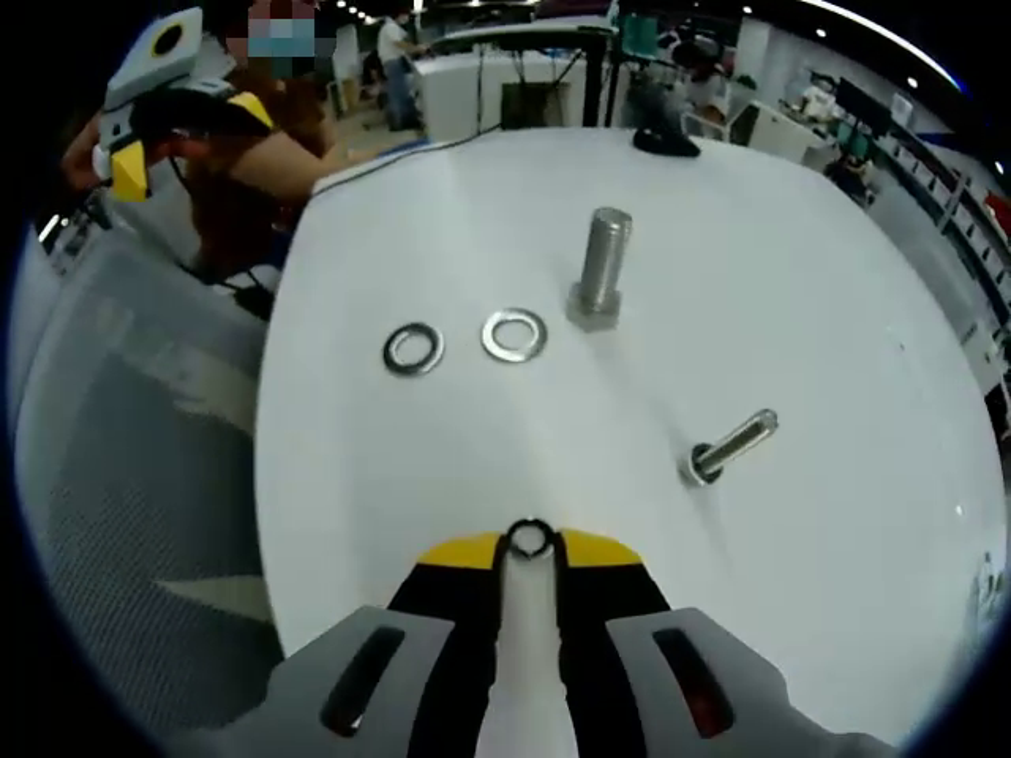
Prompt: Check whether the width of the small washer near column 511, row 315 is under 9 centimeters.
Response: yes

